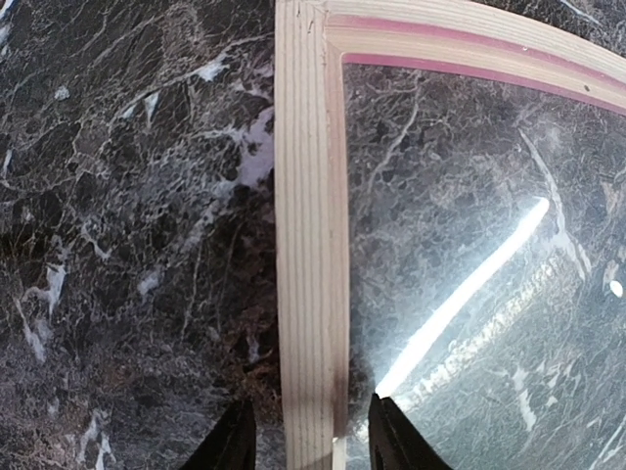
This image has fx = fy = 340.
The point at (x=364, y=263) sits 4.1 inches from the camera.
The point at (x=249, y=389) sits 4.1 inches from the camera.
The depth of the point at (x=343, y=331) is 4.1 inches.
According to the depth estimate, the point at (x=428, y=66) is 4.0 inches from the camera.
